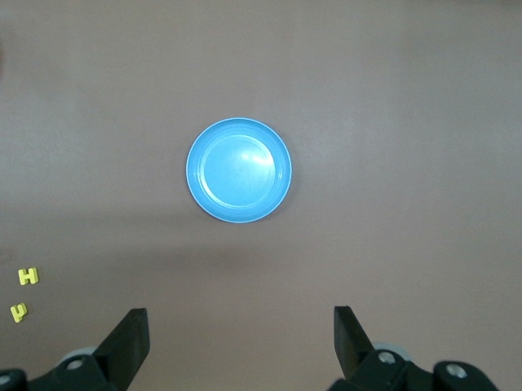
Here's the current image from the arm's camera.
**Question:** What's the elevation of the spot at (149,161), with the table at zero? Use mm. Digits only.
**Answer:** 0

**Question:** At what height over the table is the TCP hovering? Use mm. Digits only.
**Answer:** 458

